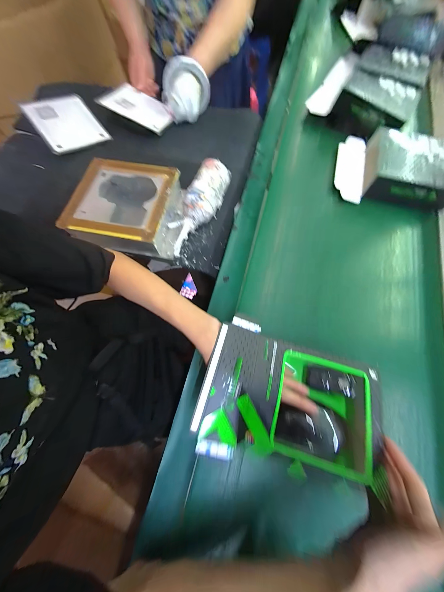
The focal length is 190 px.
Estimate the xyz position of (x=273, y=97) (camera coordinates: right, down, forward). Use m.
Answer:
(0.154, -0.594, 0.568)

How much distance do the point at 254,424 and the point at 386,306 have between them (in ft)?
1.19

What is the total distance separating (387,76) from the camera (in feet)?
1.64

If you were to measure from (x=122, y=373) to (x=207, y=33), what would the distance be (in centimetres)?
89.8

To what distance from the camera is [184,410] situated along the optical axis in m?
0.32

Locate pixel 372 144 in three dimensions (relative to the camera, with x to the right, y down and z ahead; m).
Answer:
(0.383, -0.386, 0.485)

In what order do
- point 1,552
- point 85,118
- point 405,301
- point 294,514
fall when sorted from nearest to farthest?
point 1,552
point 294,514
point 405,301
point 85,118

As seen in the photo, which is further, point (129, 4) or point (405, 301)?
point (129, 4)

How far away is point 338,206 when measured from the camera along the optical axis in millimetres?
463

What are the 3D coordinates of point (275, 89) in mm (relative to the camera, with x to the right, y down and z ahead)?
(161, -625, 575)

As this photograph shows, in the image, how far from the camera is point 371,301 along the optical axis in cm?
39.9

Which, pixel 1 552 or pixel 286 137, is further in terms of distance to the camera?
pixel 286 137

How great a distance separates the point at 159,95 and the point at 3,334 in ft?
2.45

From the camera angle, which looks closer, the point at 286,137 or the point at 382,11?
the point at 286,137

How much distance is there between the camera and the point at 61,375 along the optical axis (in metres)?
0.29

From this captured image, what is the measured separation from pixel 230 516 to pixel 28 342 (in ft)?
1.29

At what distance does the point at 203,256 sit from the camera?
0.44 meters

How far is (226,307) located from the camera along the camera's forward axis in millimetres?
400

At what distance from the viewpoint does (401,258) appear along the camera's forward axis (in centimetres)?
40.8

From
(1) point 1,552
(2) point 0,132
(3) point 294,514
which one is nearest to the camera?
(1) point 1,552

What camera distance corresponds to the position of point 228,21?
0.48m

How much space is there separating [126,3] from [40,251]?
0.82 metres

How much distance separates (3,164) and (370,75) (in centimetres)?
101.5
